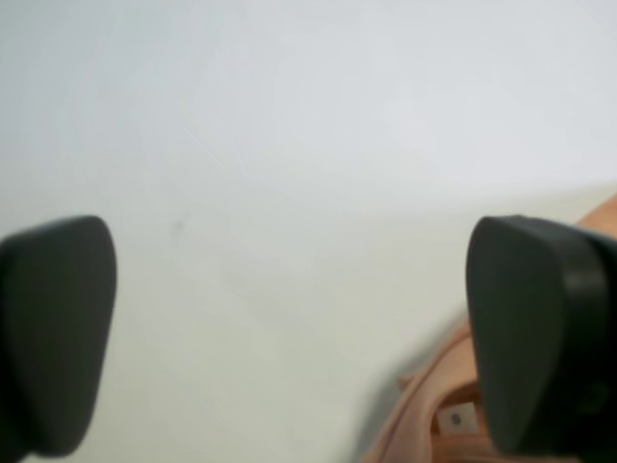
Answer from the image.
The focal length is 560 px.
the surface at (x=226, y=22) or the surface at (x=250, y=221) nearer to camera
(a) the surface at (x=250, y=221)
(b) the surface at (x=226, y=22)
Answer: a
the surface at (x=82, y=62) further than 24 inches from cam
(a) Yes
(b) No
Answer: b
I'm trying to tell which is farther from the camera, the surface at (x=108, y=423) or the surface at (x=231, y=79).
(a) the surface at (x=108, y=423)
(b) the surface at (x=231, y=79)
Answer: b
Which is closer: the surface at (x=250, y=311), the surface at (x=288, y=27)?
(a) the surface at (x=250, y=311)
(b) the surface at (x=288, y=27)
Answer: a
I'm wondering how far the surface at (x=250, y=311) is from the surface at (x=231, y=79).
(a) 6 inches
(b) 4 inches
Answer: a
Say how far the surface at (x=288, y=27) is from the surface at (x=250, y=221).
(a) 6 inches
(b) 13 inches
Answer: a
